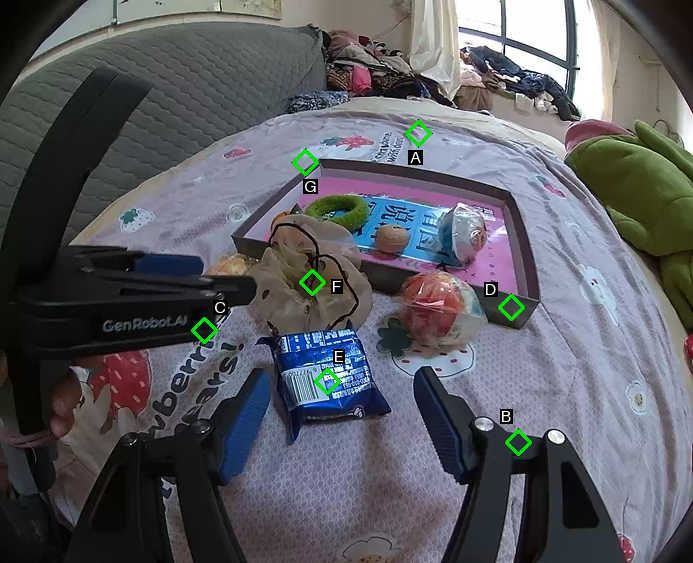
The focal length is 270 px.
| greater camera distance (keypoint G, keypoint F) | keypoint G |
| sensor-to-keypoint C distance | 3.8 inches |
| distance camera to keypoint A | 21.9 inches |
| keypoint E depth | 5.7 inches |
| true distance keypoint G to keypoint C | 17.2 inches |
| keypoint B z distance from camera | 2.6 inches |
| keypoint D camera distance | 7.4 inches |
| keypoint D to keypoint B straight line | 6.0 inches |
